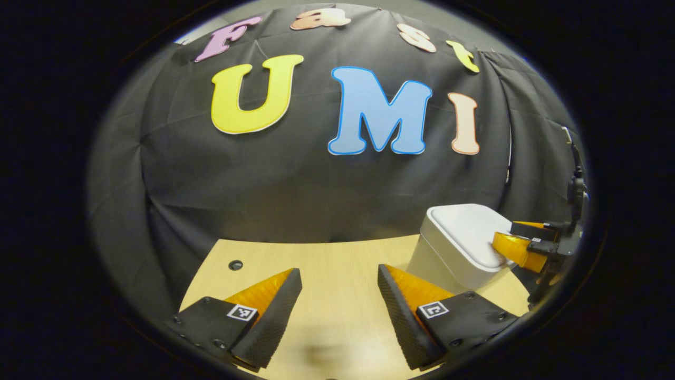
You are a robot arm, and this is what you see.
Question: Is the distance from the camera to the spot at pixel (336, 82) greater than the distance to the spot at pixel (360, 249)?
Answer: no

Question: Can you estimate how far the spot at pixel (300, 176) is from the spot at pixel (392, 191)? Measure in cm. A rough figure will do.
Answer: approx. 32 cm

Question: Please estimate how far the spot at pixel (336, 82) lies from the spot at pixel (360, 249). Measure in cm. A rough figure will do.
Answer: approx. 69 cm

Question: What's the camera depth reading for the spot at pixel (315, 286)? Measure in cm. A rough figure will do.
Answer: approx. 47 cm

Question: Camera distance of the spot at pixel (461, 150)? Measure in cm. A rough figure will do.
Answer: approx. 54 cm

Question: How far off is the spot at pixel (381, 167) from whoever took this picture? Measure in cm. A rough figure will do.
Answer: approx. 54 cm

